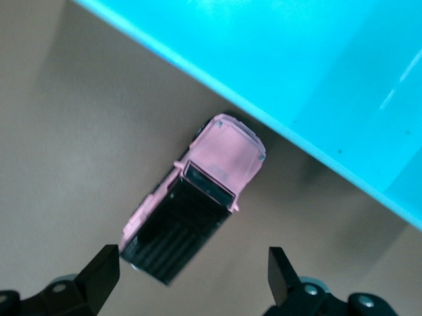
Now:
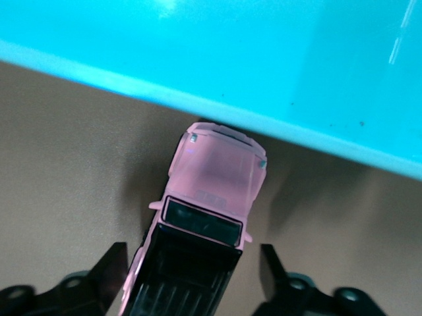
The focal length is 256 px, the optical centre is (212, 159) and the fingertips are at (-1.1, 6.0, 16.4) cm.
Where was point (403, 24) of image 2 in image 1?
[401, 78]
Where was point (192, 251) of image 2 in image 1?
[199, 202]
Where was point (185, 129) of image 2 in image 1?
[212, 116]
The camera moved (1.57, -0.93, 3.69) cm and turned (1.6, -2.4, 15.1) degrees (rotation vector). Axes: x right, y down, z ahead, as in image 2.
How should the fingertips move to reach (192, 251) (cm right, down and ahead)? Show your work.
Same point in image 1: (199, 202)
Lens distortion: small
Without the rotation = (199, 202) rotated by (-1.6, 2.4, -15.1) degrees = (222, 210)
Disparity in y = 210 - 251 = -41 px
Pixels from centre = 210 - 159 = 51 px
Depth = (focal length * move down - pixels from centre * move ahead) / disparity = (256 * (-0.93) - 51 * 3.69) / (-41) = (-238.08 - 188.19) / (-41) = -426.27 / (-41) = 10.4 cm
Right of the camera = (x - centre x) * depth / focal length = (192 - 212) * 10.4 / 256 = -0.8 cm
Down from the camera = (y - centre y) * depth / focal length = (251 - 159) * 10.4 / 256 = 3.7 cm
Offset = (right, down, depth) - fingertips = (-0.8, 3.7, 10.4) - (-1.1, 6.0, 16.4) = (0.3, -2.3, -6.0) cm
Between the fingers? no
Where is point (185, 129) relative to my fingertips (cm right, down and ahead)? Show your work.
Same point in image 1: (212, 116)
Lens distortion: small
Without the rotation = (212, 116) rotated by (-1.6, 2.4, -15.1) degrees = (212, 123)
Disparity in x = 212 - 185 = 27 px
Pixels from centre = 212 - 212 = 0 px
Depth = (focal length * move right - pixels from centre * move ahead) / disparity = (256 * 1.57 - 0 * 3.69) / 27 = (401.92 - 0) / 27 = 401.92 / 27 = 14.9 cm
Right of the camera = (x - centre x) * depth / focal length = (185 - 212) * 14.9 / 256 = -1.6 cm
Down from the camera = (y - centre y) * depth / focal length = (129 - 159) * 14.9 / 256 = -1.7 cm
Offset = (right, down, depth) - fingertips = (-1.6, -1.7, 14.9) - (-1.1, 6.0, 16.4) = (-0.5, -7.7, -1.5) cm
Between the fingers? no
